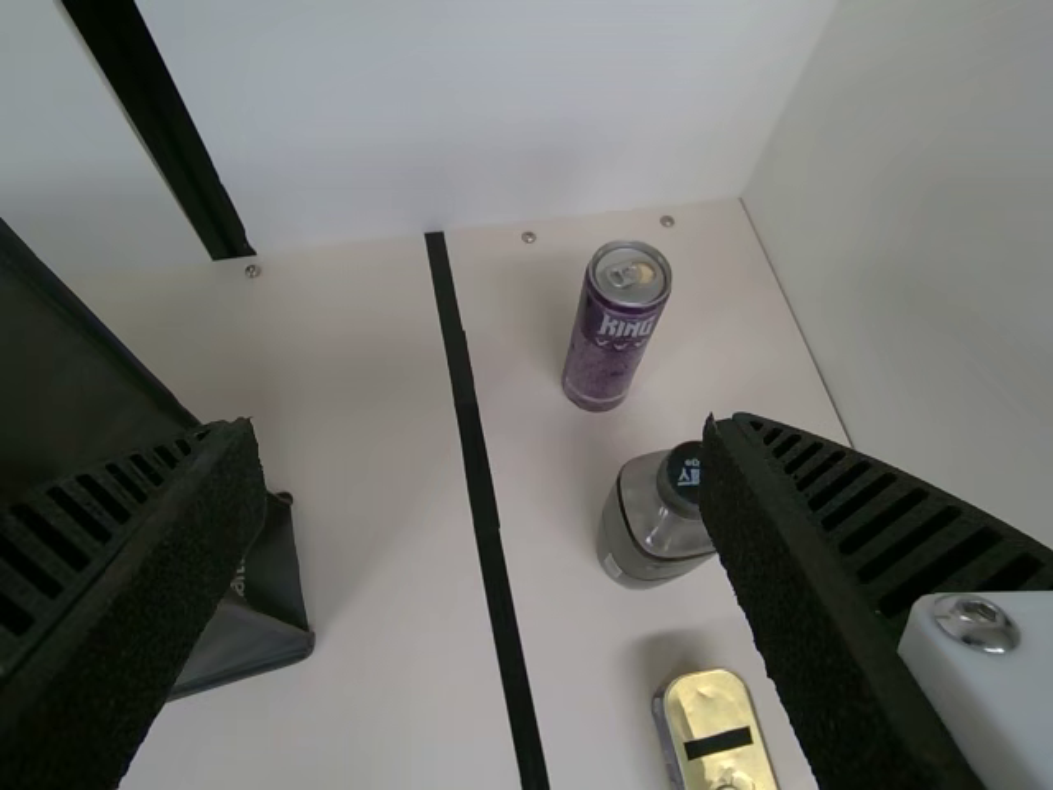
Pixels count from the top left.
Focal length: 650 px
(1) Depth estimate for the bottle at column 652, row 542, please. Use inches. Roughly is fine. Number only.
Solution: 14
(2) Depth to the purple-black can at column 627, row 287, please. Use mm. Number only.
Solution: 412
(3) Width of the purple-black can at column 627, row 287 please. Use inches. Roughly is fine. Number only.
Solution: 2
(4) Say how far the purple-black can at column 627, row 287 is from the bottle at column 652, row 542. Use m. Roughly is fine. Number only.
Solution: 0.16
